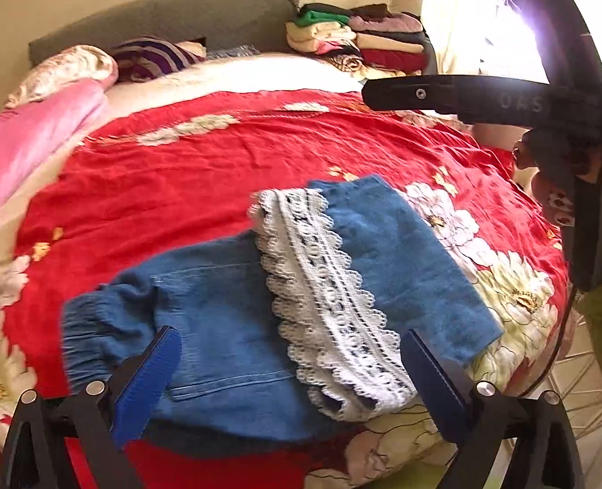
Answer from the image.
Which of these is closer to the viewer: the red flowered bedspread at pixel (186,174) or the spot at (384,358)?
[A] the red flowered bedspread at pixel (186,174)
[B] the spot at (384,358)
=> B
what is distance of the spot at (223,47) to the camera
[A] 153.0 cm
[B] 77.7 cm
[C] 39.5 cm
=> A
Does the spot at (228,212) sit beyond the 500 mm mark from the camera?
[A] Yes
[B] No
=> B
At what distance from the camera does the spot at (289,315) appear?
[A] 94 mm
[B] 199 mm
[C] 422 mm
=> B
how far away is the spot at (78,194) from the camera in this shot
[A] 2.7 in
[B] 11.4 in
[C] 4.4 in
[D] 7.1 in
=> B
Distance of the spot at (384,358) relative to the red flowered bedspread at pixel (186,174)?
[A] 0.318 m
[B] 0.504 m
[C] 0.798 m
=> A
